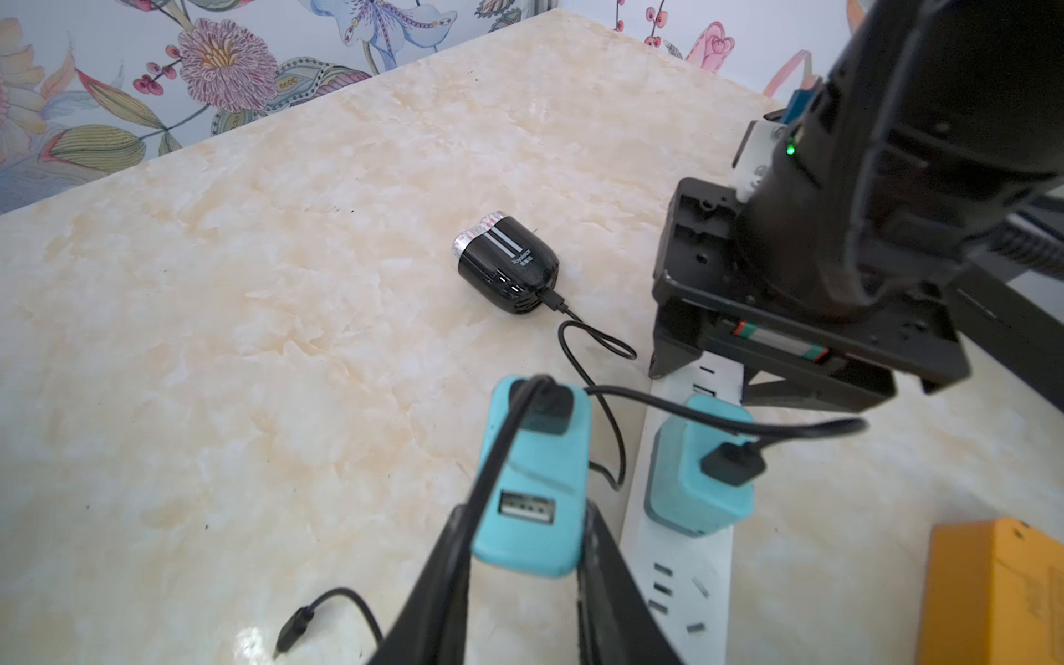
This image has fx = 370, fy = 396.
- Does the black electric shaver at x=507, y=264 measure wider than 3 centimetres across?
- Yes.
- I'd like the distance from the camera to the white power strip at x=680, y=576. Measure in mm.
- The depth is 156 millimetres.
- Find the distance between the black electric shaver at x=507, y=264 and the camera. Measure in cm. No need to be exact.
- I'd estimate 24 centimetres.
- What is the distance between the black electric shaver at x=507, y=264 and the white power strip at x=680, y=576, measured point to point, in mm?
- Close to 176 millimetres.
